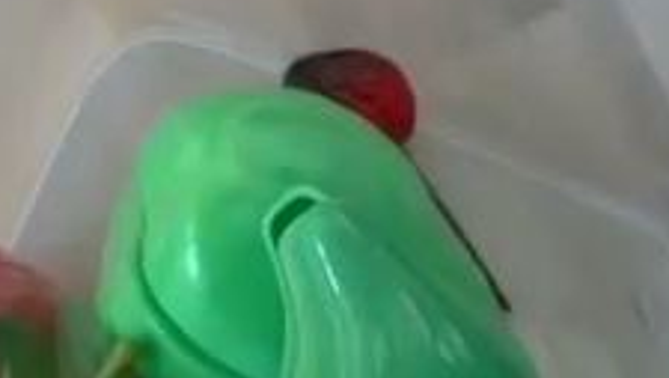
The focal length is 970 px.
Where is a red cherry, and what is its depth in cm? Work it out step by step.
Location: (352, 75)
Edge pixels: (308, 57), (414, 111)
Size in the image = √((414 - 308)² + (111 - 57)²) = 119 px
Actual size ≈ 1.9 cm
Distance from the camera = focal length × actual size / size in the image = 970 × 1.9 / 119 = 15.5 cm
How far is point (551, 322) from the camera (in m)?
0.17
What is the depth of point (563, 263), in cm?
16.9
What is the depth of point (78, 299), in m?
0.17
